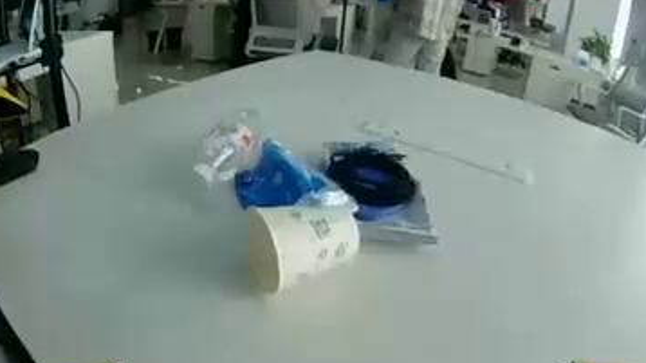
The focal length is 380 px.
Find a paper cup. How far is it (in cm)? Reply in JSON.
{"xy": [296, 241], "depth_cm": 29.2}
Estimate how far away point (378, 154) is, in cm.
50.2
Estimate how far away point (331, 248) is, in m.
0.310
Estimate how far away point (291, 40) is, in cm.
279.7
